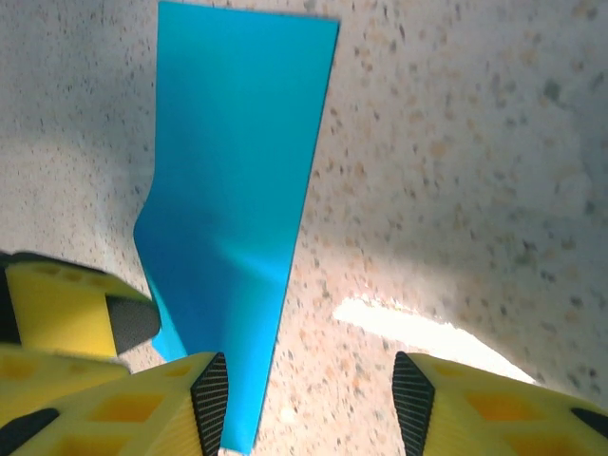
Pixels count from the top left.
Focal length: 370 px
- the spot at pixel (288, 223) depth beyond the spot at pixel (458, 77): 46 mm
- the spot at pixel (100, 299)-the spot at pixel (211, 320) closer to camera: The spot at pixel (100, 299)
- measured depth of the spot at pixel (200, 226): 171 mm
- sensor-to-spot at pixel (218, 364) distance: 85 mm
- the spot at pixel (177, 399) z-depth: 66 mm
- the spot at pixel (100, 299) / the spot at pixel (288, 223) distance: 89 mm
